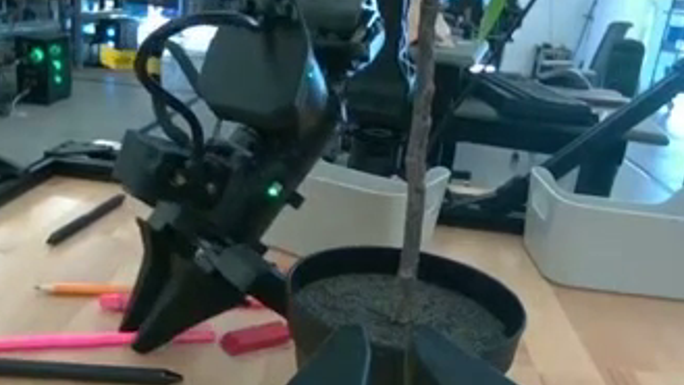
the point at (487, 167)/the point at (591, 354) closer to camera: the point at (591, 354)
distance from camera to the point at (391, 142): 761 mm
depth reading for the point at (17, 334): 446 mm
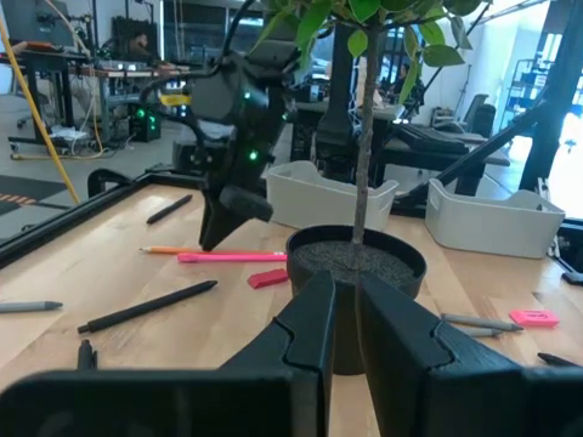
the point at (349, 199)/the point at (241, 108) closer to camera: the point at (241, 108)
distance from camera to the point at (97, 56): 4222 mm
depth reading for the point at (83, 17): 4255 mm
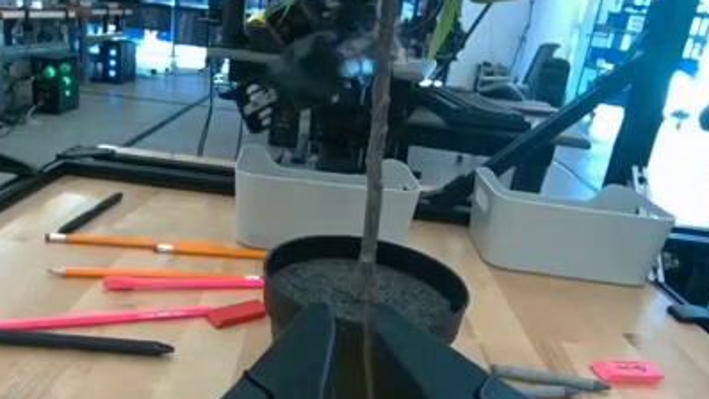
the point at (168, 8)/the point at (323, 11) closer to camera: the point at (323, 11)
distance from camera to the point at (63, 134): 3997 mm
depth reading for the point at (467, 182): 798 mm
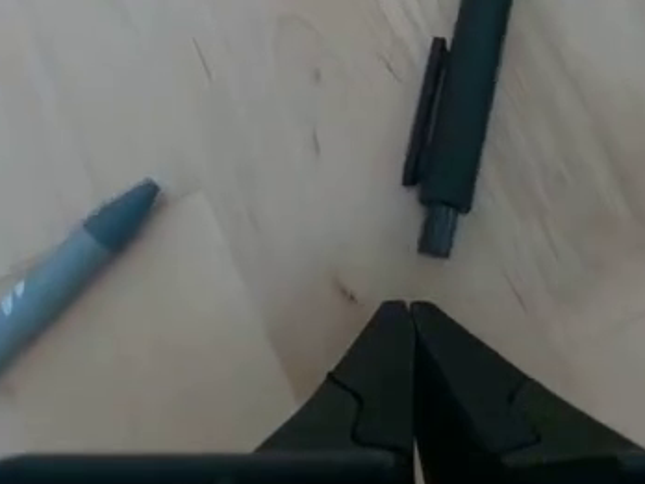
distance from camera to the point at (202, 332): 106 mm
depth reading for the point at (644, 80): 110 mm
